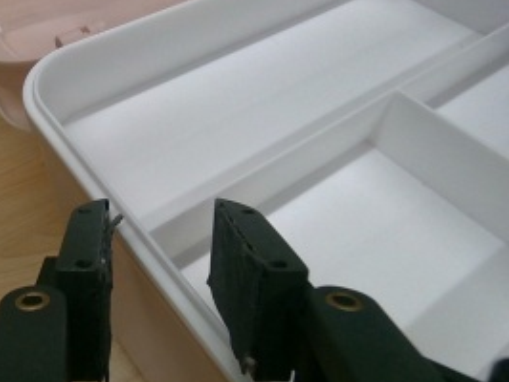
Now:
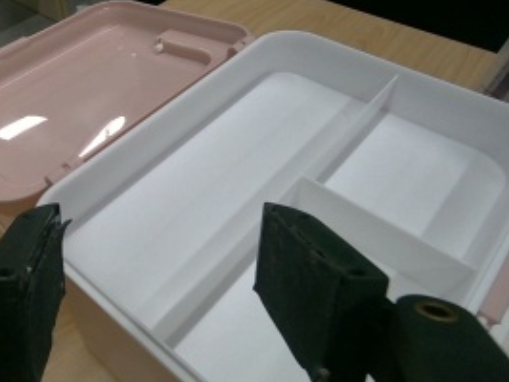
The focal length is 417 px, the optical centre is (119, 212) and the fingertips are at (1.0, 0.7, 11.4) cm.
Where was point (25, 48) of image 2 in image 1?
out of view
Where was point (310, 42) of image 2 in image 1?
out of view
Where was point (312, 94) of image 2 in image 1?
[422, 20]
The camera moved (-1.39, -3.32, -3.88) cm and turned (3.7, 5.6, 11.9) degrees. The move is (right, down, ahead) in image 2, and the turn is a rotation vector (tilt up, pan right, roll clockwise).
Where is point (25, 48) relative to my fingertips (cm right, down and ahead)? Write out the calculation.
Match in image 1: out of view, so can't triangulate
Depth by eye ≈ 32.5 cm
Right of the camera = (x - centre x) × depth / focal length = (25 - 119) × 32.5 / 417 = -7.3 cm
Down from the camera = (y - centre y) × depth / focal length = (48 - 212) × 32.5 / 417 = -12.8 cm
From the fingertips = (right, down, depth) - fingertips = (-7.3, -12.8, 32.5) - (1.0, 0.7, 11.4) = (-8.3, -13.5, 21.1) cm
Is that point where the fingertips would close? no
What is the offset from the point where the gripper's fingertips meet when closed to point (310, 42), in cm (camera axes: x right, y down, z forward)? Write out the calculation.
Match in image 1: out of view, so can't triangulate
Depth by eye ≈ 25.7 cm
Right of the camera ≈ 11.9 cm
Down from the camera ≈ -10.6 cm
From the fingertips = (right, down, depth) - fingertips = (11.9, -10.6, 25.7) - (1.0, 0.7, 11.4) = (10.9, -11.3, 14.3) cm
Is that point where the fingertips would close? no
